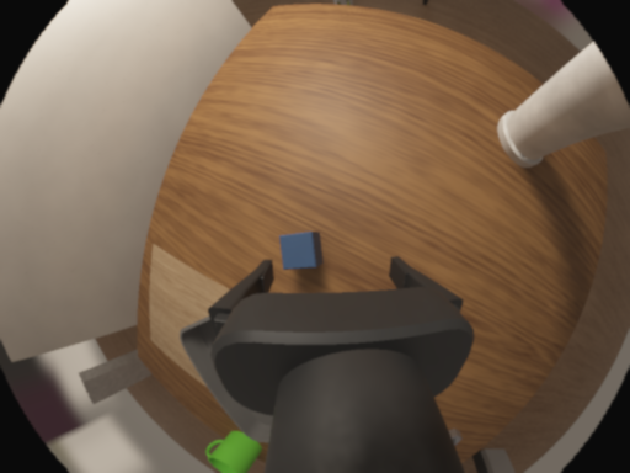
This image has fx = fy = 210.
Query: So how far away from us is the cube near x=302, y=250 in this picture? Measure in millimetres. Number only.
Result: 240
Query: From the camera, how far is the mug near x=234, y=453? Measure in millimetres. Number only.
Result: 256
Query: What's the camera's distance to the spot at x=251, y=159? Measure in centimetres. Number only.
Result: 30.4
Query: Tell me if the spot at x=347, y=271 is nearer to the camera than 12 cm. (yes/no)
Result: no
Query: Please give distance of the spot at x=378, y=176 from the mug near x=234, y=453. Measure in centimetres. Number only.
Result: 60.0
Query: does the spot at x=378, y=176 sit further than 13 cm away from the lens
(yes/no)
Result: yes
